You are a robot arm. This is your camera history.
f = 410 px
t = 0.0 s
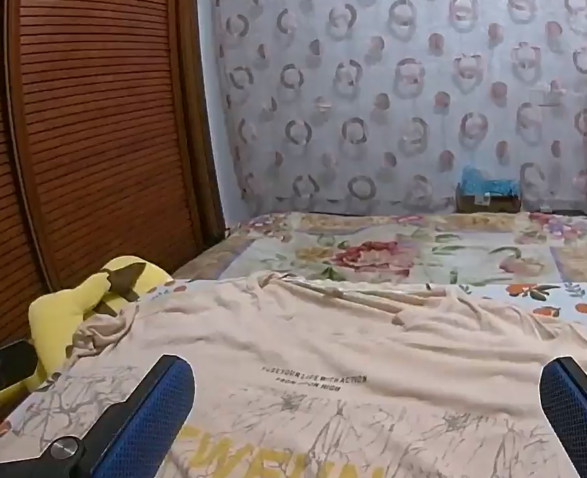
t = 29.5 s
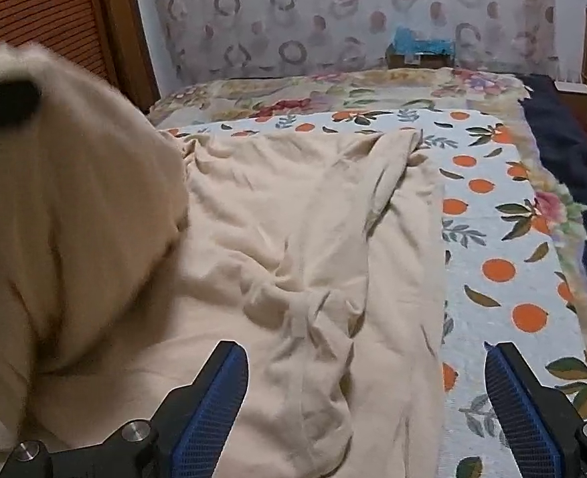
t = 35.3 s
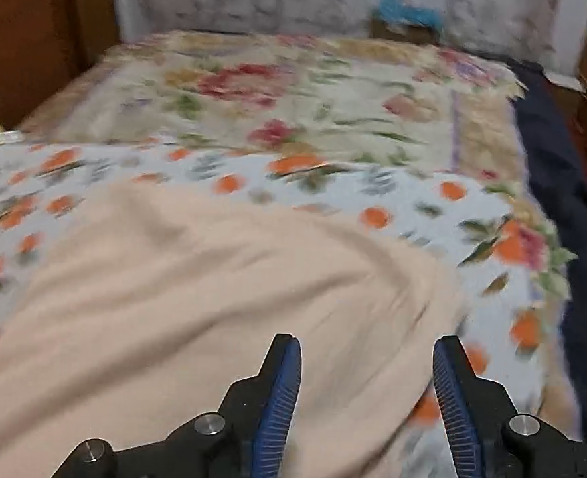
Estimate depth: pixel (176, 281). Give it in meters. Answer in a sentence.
In this image, the depth of pixel (176, 281) is roughly 0.2 m.
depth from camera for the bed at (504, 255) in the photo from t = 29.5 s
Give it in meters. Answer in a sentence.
The distance from the camera to the bed at (504, 255) in the photo from t = 29.5 s comes out to 0.2 m.
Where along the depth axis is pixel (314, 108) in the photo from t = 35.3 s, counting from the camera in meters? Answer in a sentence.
In camera coordinates, pixel (314, 108) in the photo from t = 35.3 s has a depth of 0.9 m.
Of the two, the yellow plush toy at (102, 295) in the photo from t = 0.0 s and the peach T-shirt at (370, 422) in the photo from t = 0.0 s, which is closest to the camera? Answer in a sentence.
Looking at the yellow plush toy at (102, 295) in the photo from t = 0.0 s and the peach T-shirt at (370, 422) in the photo from t = 0.0 s, the camera sits closer to the peach T-shirt.
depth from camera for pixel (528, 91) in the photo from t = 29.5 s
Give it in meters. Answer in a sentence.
In camera coordinates, pixel (528, 91) in the photo from t = 29.5 s has a depth of 1.1 m.
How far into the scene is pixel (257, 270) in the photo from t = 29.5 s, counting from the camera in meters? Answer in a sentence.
Pixel (257, 270) in the photo from t = 29.5 s lies at roughly 0.2 m from the camera.
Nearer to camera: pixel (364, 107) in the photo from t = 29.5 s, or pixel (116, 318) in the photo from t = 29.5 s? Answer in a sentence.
Measured from the camera, the closer of pixel (364, 107) in the photo from t = 29.5 s and pixel (116, 318) in the photo from t = 29.5 s is pixel (116, 318) in the photo from t = 29.5 s.
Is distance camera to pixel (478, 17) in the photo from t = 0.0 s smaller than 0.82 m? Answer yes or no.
no
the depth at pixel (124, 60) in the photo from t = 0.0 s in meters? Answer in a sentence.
The image puts pixel (124, 60) in the photo from t = 0.0 s at a depth of 1.1 m.
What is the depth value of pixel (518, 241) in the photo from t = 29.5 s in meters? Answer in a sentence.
Pixel (518, 241) in the photo from t = 29.5 s has a depth from the camera of 0.2 m.
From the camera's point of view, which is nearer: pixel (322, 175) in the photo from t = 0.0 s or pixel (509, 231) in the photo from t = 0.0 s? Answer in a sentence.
From the camera's viewpoint, the closer of pixel (322, 175) in the photo from t = 0.0 s and pixel (509, 231) in the photo from t = 0.0 s is pixel (509, 231) in the photo from t = 0.0 s.
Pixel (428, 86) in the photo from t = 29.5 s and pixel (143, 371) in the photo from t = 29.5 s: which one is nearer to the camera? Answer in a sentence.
Between pixel (428, 86) in the photo from t = 29.5 s and pixel (143, 371) in the photo from t = 29.5 s, the one closer to the camera is pixel (143, 371) in the photo from t = 29.5 s.
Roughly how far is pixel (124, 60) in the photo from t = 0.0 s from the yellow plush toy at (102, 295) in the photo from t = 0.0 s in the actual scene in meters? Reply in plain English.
Straight-line distance, pixel (124, 60) in the photo from t = 0.0 s to the yellow plush toy at (102, 295) in the photo from t = 0.0 s: 0.8 m.
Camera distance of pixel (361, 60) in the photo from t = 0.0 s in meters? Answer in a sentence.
Pixel (361, 60) in the photo from t = 0.0 s lies at roughly 2.0 m from the camera.
